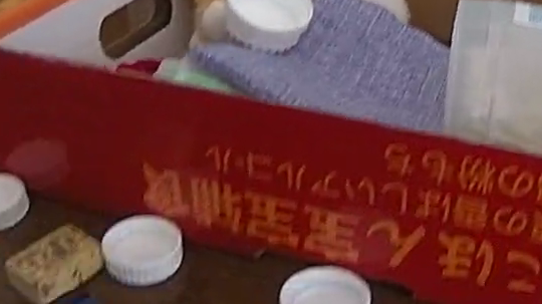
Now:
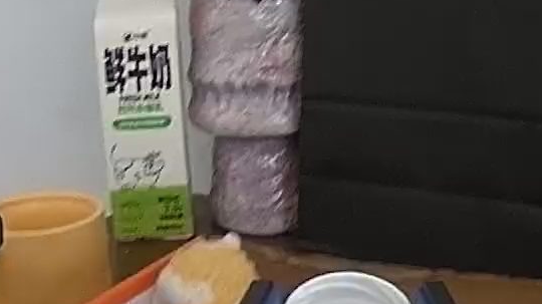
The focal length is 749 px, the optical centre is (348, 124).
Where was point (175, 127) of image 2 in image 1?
out of view
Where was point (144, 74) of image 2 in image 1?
out of view
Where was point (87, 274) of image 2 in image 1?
out of view
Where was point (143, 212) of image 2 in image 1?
out of view
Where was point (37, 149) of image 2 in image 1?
out of view
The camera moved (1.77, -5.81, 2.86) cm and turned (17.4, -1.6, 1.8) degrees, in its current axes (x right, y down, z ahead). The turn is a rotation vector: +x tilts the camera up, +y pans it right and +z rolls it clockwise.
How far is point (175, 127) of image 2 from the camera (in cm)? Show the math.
In image 1: out of view, so can't triangulate
Depth: about 64.1 cm
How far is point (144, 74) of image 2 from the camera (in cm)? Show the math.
In image 1: out of view, so can't triangulate
Depth: about 62.7 cm
